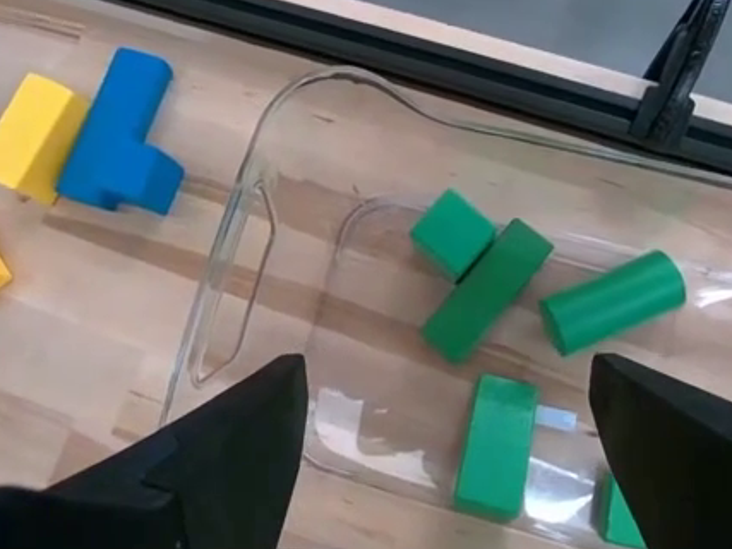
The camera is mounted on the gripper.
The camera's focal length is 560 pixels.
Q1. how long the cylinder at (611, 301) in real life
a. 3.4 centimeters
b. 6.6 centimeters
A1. b

